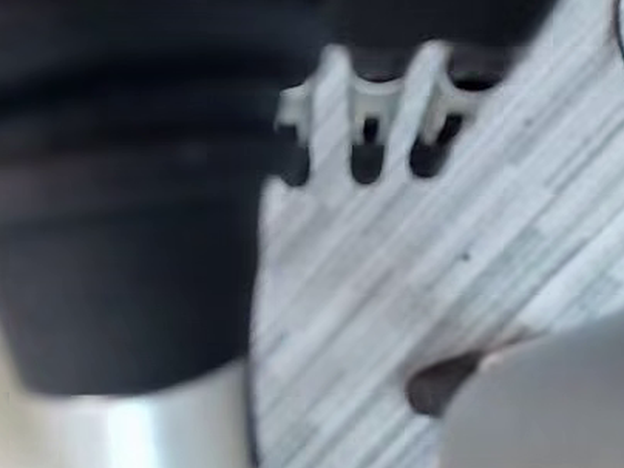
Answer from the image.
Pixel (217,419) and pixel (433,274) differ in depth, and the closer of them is pixel (217,419).
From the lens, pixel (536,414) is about 6 cm away.
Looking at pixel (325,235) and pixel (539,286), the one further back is pixel (325,235).
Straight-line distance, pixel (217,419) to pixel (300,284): 65 cm.
